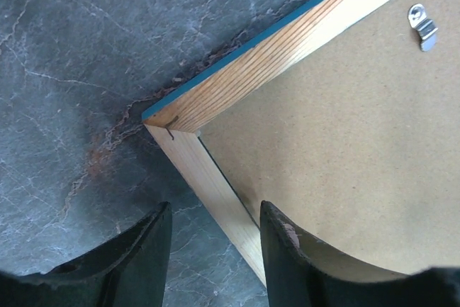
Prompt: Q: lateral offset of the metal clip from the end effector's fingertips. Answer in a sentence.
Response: Lining my fingers up with the metal clip takes a sideways move of 96 millimetres to the right.

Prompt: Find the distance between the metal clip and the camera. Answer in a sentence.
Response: The range from the camera to the metal clip is 141 millimetres.

